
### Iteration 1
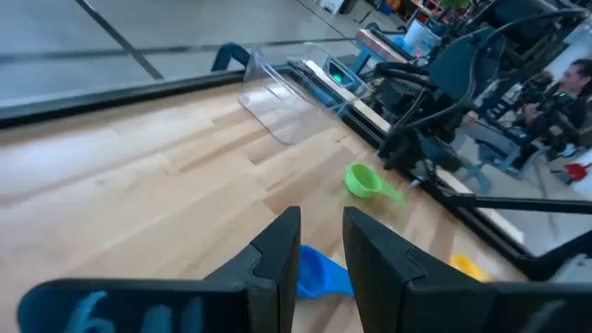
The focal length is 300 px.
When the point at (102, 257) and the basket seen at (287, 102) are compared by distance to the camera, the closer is the point at (102, 257).

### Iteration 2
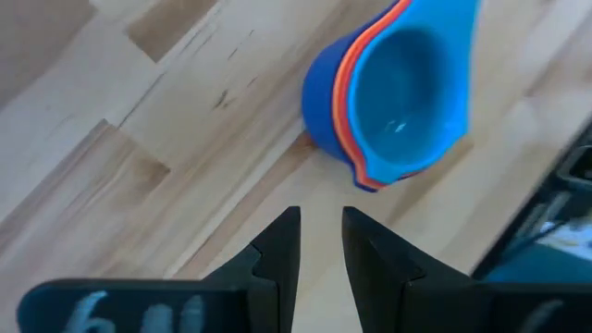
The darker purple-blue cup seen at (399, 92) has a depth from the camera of 17.2 cm.
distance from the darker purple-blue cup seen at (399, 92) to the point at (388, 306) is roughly 13.5 cm

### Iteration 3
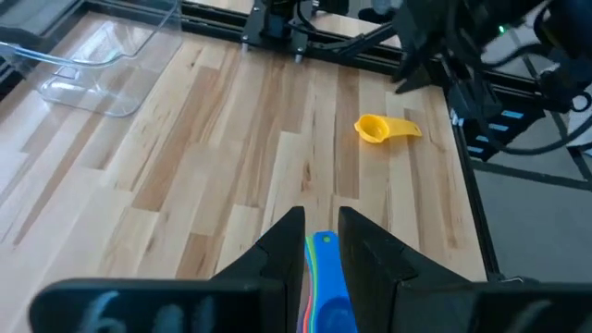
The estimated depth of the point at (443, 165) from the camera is 51.2 cm.
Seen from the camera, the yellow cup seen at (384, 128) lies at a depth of 50.8 cm.
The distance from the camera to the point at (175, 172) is 42.0 cm.

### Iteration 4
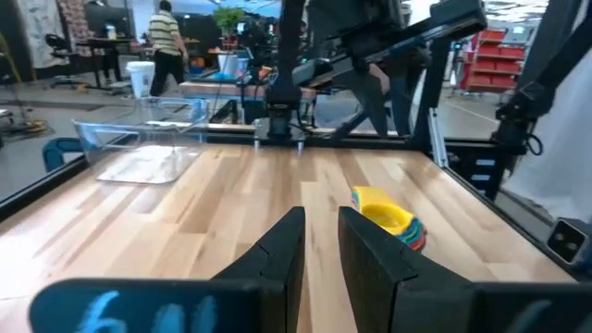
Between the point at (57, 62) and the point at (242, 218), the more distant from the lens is the point at (57, 62).
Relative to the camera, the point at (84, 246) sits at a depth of 36.2 cm.
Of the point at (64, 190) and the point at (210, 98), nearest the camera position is the point at (64, 190).

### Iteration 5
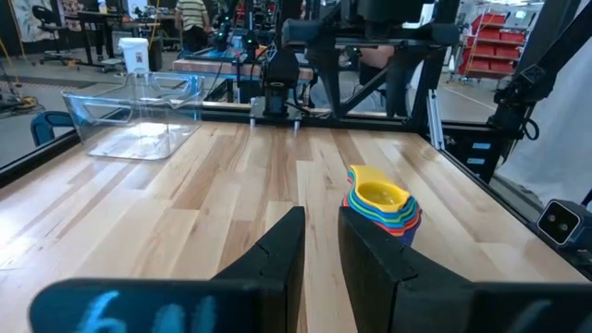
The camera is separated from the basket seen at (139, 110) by 47.4 cm.
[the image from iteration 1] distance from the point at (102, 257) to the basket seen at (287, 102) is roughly 35.0 cm
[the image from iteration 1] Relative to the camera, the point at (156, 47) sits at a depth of 215.1 cm.

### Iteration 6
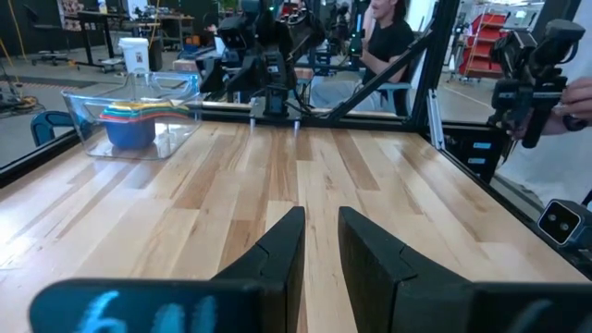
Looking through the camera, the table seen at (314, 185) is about 48.0 cm away.
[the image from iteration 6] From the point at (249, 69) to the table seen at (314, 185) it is 22.8 cm.
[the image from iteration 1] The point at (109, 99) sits 41.4 cm from the camera.
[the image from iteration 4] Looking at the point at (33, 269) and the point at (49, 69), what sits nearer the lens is the point at (33, 269).
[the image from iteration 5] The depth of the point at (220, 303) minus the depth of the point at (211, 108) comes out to -73.6 cm.
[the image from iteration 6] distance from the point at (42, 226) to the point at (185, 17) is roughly 411.1 cm
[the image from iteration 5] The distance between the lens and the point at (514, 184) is 269.0 cm.
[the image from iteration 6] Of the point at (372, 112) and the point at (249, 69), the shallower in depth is the point at (249, 69).
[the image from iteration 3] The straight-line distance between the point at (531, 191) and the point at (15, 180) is 216.4 cm.
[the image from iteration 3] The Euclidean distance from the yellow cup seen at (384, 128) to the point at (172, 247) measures 37.1 cm.
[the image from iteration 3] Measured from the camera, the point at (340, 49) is 59.7 cm away.
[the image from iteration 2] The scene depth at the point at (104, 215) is 16.7 cm.
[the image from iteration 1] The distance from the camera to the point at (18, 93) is 135.3 cm.
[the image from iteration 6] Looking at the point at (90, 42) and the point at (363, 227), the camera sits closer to the point at (363, 227).
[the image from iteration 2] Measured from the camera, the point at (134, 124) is 16.3 cm away.
